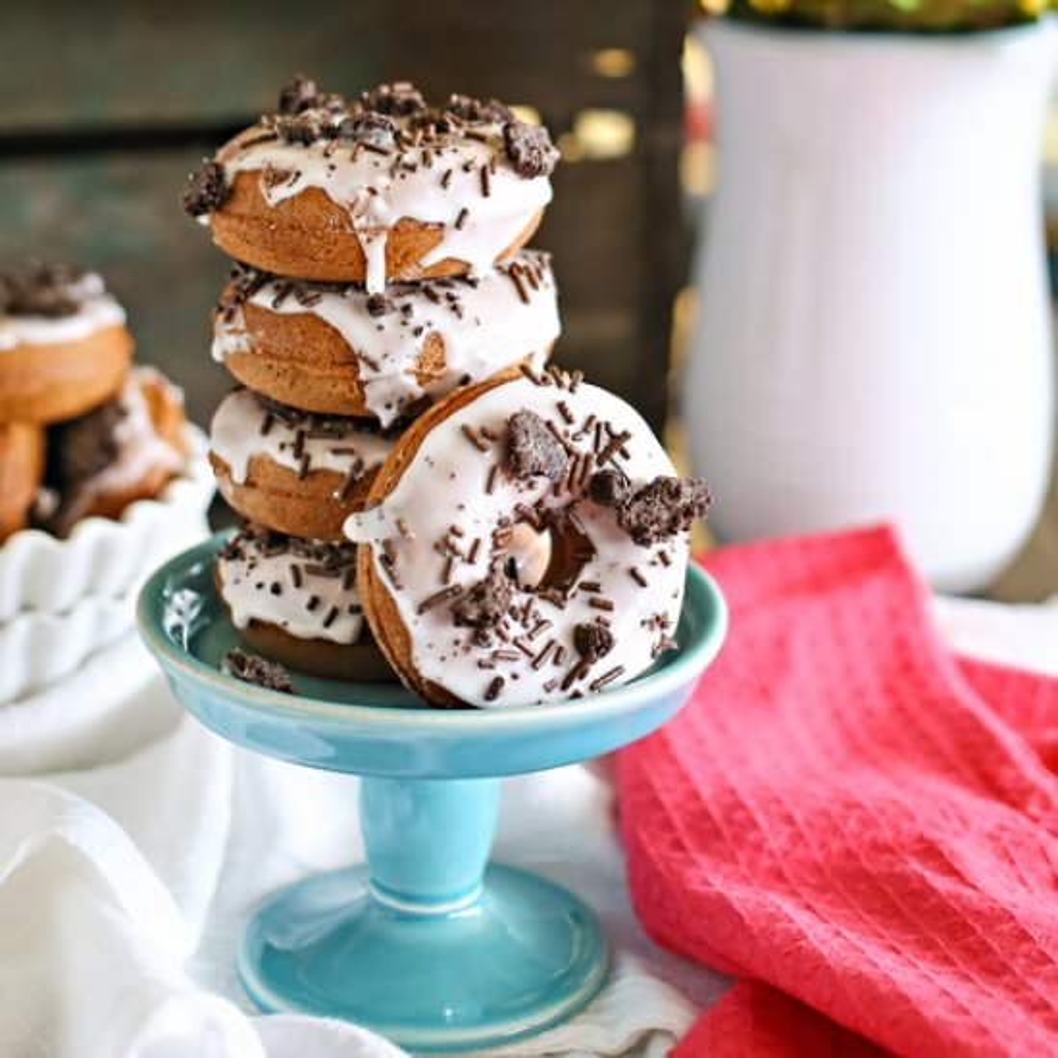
Input: Any idea how wide the crushed oreo cookie piece at pixel x=662, y=508 is? Tell me briefly.
Output: Roughly 1.2 cm.
Input: Longest visible extent of the crushed oreo cookie piece at pixel x=662, y=508? Tell me briefly.
Output: I'd say 2.0 cm.
Input: Which object is bigger overall: the baked cake donut at pixel x=377, y=187 or the stack of donuts at pixel x=422, y=414? Tell me briefly.
Output: The stack of donuts, by longest dimension.
